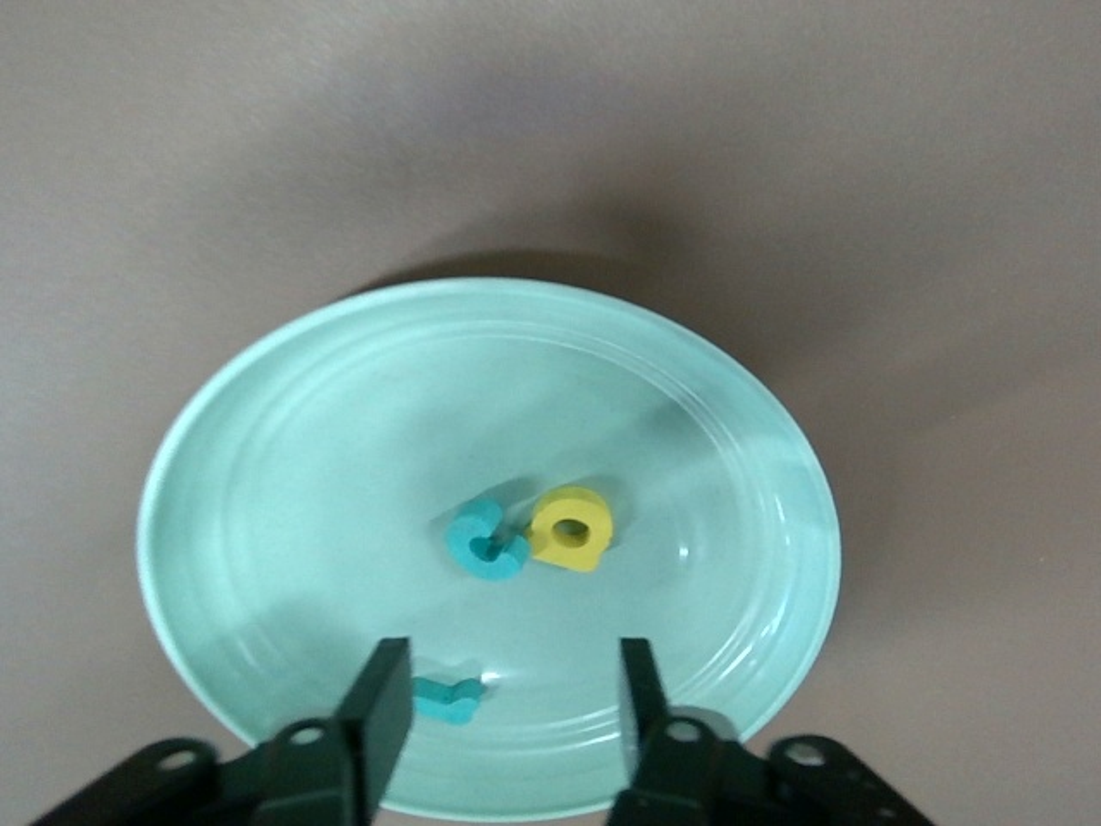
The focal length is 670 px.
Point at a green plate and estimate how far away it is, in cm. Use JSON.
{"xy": [310, 482], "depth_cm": 19.3}
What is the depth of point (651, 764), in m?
0.104
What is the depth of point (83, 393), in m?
0.184
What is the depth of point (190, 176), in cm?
15.9
